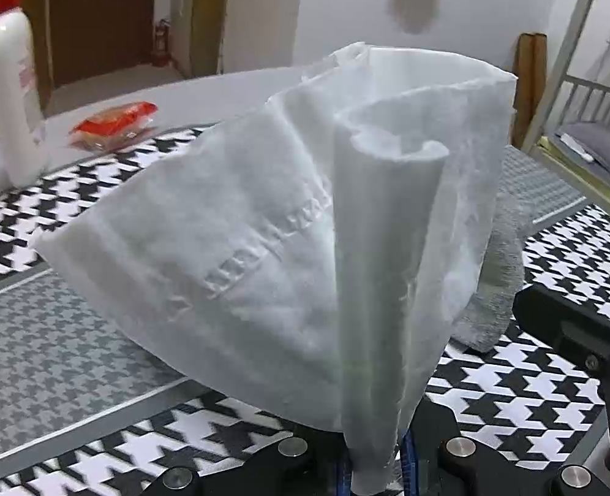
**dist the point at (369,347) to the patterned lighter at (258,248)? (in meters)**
I'd need a view that shows the patterned lighter, and this one doesn't.

**Distance, the point at (193,492) to the point at (514,9)? (in meters)**
2.213 metres

**Tell me the distance between the camera and the houndstooth worktop at (525,390). (in meters)**
0.158 metres

